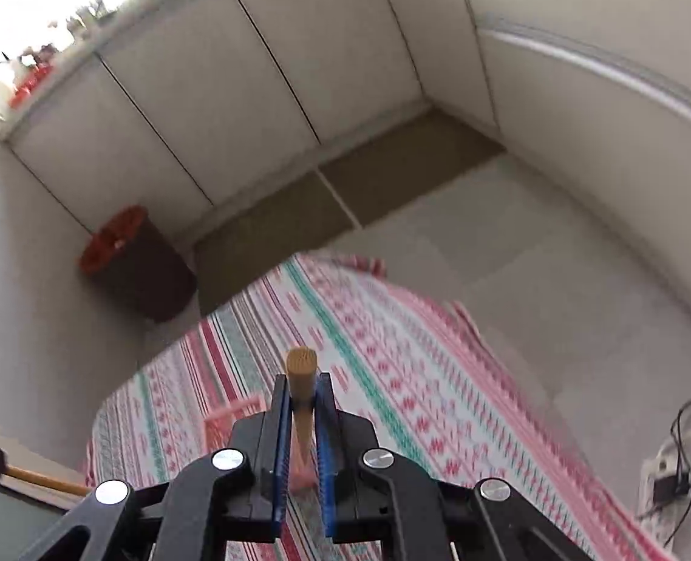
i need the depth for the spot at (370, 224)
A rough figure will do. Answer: 39 in
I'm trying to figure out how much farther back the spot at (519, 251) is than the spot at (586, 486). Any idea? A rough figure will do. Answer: 20 in
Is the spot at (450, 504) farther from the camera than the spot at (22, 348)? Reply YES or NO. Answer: NO
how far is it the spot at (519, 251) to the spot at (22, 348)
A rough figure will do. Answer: 43 in
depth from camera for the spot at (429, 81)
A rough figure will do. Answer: 42 in
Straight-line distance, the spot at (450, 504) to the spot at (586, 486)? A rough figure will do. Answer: 12 in
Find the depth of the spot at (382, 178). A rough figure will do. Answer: 43 in
